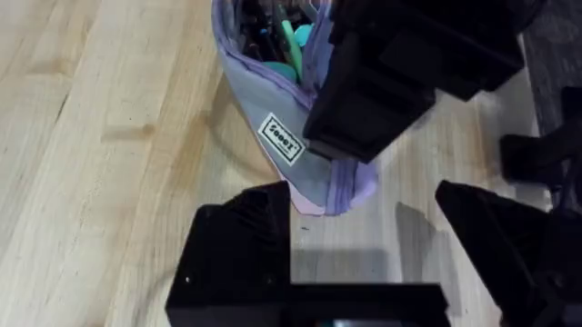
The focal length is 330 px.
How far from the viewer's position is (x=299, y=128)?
22.7 cm

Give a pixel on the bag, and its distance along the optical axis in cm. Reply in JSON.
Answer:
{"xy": [300, 155], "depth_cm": 23.8}

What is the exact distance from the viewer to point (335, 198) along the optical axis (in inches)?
9.64

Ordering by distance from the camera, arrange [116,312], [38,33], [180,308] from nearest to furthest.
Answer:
[180,308]
[116,312]
[38,33]

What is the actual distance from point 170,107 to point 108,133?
0.194 ft

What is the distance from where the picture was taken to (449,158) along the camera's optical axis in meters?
0.302

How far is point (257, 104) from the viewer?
24.4 cm

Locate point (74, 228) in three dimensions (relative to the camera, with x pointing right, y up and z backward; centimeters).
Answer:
(-17.5, -5.0, -27.0)

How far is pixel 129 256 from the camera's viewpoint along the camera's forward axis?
26.4cm

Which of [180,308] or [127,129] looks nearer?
[180,308]

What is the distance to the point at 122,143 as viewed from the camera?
29.6 cm

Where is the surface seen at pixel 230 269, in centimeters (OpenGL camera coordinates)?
(-2.2, -4.0, -12.8)

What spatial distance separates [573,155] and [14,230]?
44.3 cm

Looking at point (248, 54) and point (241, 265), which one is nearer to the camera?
point (241, 265)

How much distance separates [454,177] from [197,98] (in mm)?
247

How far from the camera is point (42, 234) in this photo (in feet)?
0.878

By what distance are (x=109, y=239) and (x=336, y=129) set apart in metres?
0.212

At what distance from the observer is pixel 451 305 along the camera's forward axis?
26.1 cm
